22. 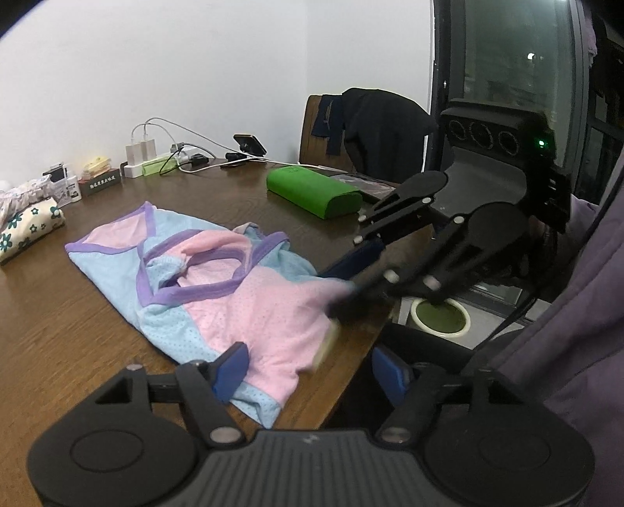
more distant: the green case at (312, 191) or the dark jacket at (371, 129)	the dark jacket
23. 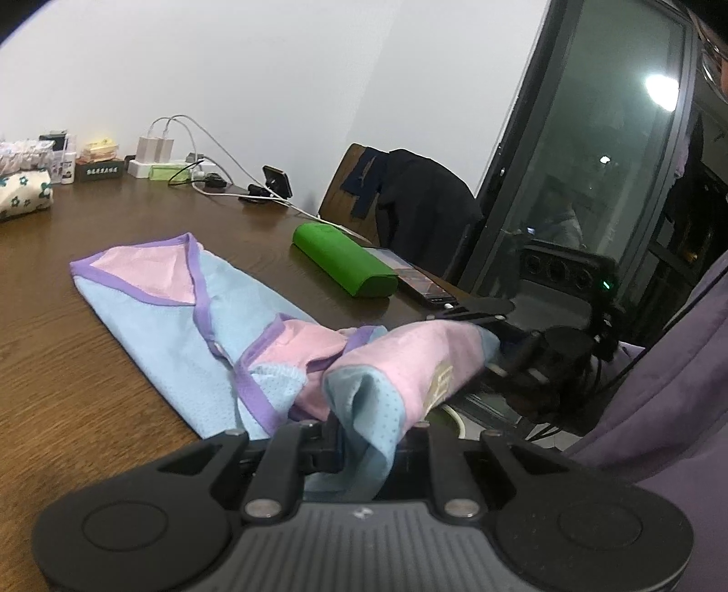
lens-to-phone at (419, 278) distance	479 mm
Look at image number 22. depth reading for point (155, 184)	514 mm
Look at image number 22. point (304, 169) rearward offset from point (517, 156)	282 mm
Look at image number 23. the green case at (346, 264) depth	383 mm
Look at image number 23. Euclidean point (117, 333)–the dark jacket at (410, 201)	821 mm
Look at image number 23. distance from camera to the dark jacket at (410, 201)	867 mm
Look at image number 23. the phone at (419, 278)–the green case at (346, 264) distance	138 mm
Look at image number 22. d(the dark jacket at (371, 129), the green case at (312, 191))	569 mm
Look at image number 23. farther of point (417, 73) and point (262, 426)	point (417, 73)
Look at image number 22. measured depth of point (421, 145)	735 mm
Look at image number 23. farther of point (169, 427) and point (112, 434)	point (169, 427)
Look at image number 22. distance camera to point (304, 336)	172 mm
